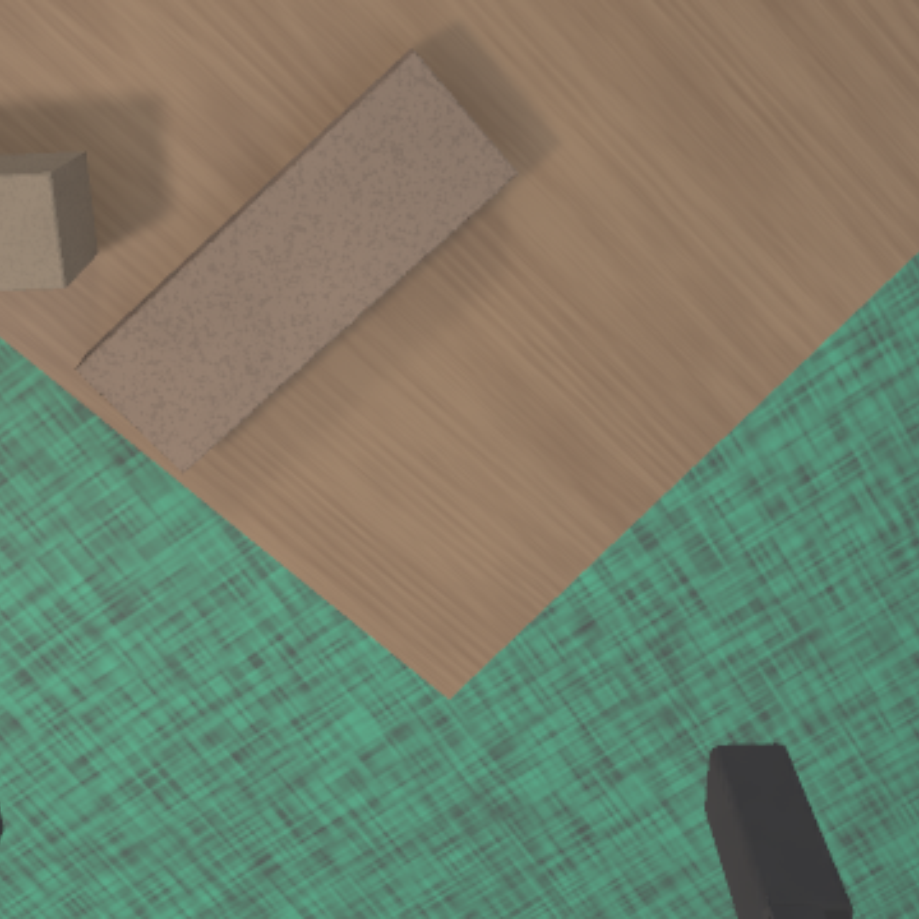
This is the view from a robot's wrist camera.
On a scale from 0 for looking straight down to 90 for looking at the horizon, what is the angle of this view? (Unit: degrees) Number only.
21
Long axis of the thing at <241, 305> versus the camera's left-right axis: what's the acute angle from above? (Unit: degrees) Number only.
41
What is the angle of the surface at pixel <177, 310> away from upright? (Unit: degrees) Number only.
90
